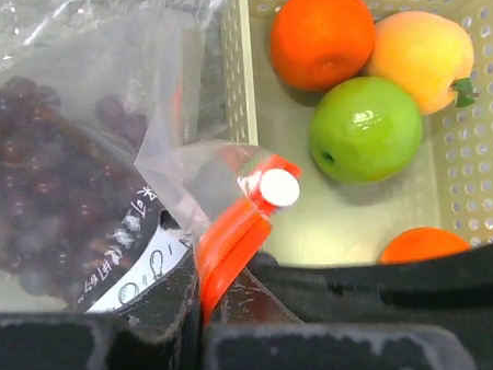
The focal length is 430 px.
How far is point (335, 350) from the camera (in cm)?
3.4
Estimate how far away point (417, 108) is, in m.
0.31
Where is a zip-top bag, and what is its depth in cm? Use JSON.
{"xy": [121, 69], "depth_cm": 31.6}
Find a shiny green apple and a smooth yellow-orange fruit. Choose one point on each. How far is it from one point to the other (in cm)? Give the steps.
Shiny green apple: at (365, 129), depth ≈ 29.0 cm
Smooth yellow-orange fruit: at (420, 58), depth ≈ 30.7 cm
Offset in the image plane ≈ 7.0 cm
Depth offset = 30.7 - 29.0 = 1.7 cm
Distance = sqrt(offset in the image plane^2 + depth offset^2) = sqrt(7.0^2 + 1.7^2) = 7.2 cm
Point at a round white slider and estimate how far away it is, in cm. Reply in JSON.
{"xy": [277, 187], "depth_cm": 16.8}
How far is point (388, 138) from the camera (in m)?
0.29
